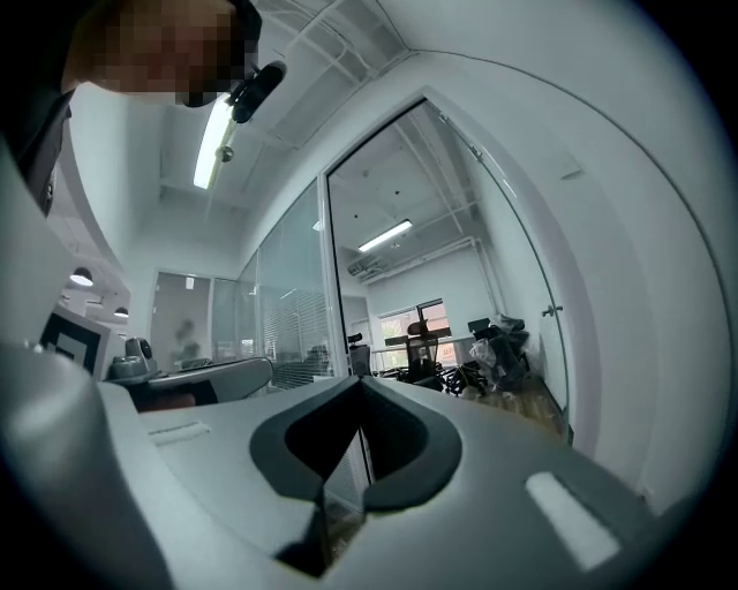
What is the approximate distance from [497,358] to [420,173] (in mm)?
3366

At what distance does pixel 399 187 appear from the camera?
3.135m

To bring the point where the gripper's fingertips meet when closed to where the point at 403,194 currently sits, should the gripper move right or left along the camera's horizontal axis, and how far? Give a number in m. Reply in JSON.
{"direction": "right", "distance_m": 0.771}

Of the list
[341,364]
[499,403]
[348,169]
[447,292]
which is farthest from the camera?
[447,292]

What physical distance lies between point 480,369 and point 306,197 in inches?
124.88

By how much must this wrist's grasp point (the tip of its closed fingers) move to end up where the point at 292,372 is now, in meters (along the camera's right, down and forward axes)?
(-0.587, 0.592, 1.157)

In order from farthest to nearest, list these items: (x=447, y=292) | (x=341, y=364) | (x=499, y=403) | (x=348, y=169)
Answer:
1. (x=447, y=292)
2. (x=348, y=169)
3. (x=499, y=403)
4. (x=341, y=364)

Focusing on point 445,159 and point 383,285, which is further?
point 383,285

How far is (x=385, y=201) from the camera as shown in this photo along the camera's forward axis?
3489 mm

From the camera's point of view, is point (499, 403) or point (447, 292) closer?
point (499, 403)

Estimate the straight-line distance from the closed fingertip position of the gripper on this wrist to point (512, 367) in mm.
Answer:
2885

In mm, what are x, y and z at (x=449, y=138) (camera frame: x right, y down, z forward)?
(1295, -2410, 2047)

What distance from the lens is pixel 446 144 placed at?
2159 mm

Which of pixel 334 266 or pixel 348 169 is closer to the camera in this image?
pixel 334 266

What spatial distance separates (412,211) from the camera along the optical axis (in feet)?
12.667

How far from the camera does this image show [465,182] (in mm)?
2945

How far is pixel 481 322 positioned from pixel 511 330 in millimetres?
2064

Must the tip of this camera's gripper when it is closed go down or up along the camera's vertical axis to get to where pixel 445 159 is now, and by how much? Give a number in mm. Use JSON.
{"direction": "up", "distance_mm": 2227}

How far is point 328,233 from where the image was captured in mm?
1094

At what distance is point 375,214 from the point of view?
3.902 meters

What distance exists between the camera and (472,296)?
3.956m

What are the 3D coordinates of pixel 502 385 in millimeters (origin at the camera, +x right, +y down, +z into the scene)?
(1921, 1320, 1924)

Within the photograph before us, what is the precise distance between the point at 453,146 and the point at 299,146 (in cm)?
240.7

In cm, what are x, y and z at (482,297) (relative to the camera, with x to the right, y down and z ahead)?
(282.2, 13.3, 377.9)

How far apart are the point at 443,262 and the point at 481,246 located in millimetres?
1085

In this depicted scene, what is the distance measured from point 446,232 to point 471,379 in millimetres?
3706

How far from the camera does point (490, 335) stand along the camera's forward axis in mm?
2152
